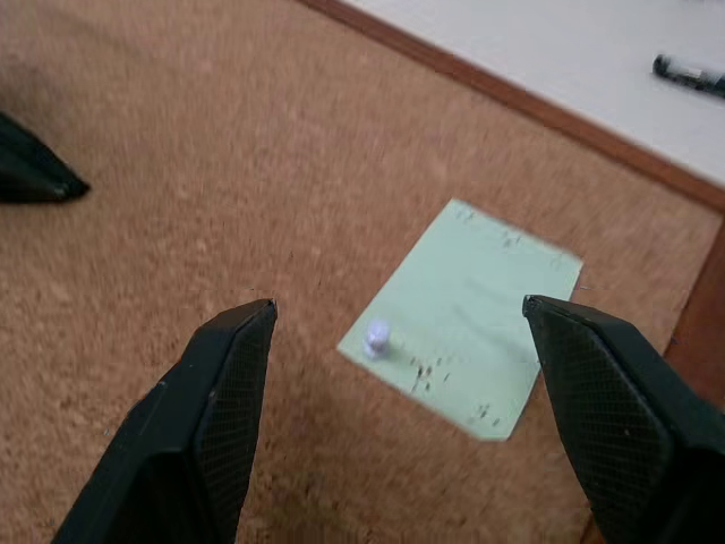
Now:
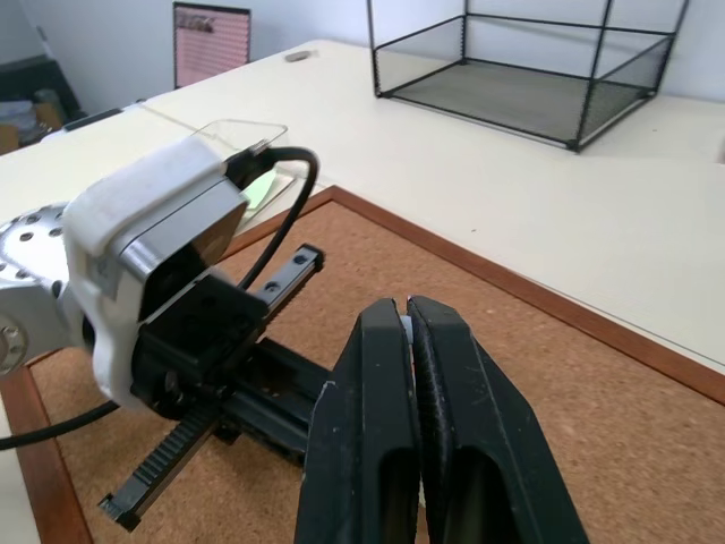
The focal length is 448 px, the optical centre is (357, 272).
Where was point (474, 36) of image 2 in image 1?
out of view
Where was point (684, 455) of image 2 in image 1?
[564, 198]
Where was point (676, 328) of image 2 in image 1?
[567, 102]
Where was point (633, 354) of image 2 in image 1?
[522, 108]
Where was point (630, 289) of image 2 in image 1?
[524, 66]
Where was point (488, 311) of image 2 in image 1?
[360, 59]
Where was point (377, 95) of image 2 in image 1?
out of view
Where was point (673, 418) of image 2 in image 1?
[556, 167]
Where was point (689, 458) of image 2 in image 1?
[568, 200]
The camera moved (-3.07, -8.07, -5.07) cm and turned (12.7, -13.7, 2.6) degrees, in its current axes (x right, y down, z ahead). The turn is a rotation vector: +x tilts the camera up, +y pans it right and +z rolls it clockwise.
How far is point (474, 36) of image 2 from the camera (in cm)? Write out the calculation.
Match in image 1: out of view, so can't triangulate
Estimated depth ≈ 67.9 cm
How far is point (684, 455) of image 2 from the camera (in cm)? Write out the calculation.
Match in image 1: (564, 198)
Lens distortion: small
Without the rotation = (564, 198) rotated by (-12.7, 13.7, -2.6) degrees = (707, 281)
Shift in y = 281 − 455 = -174 px
Pixels from centre = 281 − 272 = 9 px
Depth = (focal length × move down − pixels from centre × move ahead) ÷ shift = (448 × (-8.07) − 9 × (-5.07)) ÷ (-174) = (-3615.36 − (-45.63)) ÷ (-174) = -3569.73 ÷ (-174) = 20.5 cm
